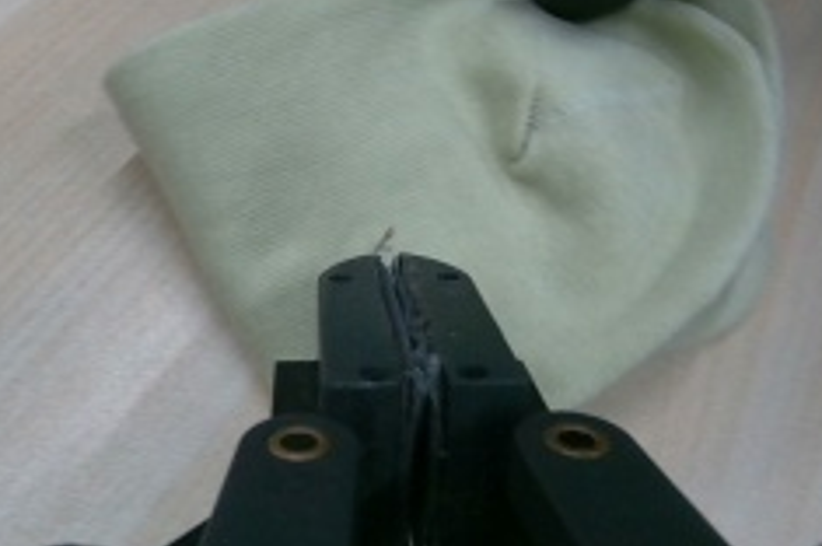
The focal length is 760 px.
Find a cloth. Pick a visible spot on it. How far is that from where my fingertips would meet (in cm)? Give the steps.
Where the fingertips would meet: at (393, 316), depth: about 11.4 cm
Cloth: at (383, 113), depth: about 11.2 cm
Ahead = object depth - fingertip depth = 11.2 - 11.4 = -0.2 cm
Right of the fingertips: about -0.2 cm
Down from the fingertips: about -3.0 cm
Total distance = sqrt(ahead^2 + right^2 + down^2) = sqrt((-0.2)^2 + (-0.2)^2 + (-3.0)^2) = 3.0 cm
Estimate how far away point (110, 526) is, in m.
0.106
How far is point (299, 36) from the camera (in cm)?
11.1
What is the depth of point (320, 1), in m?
0.112
